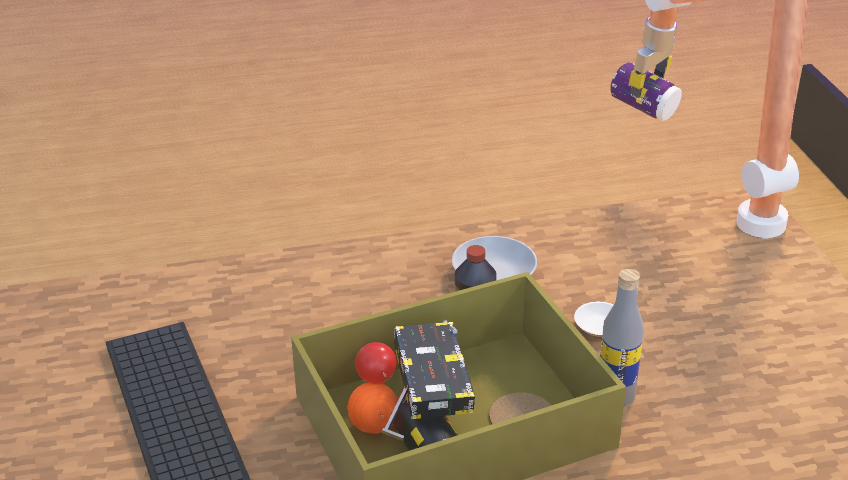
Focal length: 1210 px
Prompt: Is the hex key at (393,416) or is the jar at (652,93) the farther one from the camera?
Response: the jar

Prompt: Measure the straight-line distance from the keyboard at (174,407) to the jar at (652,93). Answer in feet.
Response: 4 ft

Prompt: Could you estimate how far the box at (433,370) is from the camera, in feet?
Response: 6 ft

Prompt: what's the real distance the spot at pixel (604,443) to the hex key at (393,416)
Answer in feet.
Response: 1 ft

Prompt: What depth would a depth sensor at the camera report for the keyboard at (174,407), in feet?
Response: 6 ft

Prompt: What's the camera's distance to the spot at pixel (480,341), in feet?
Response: 6 ft

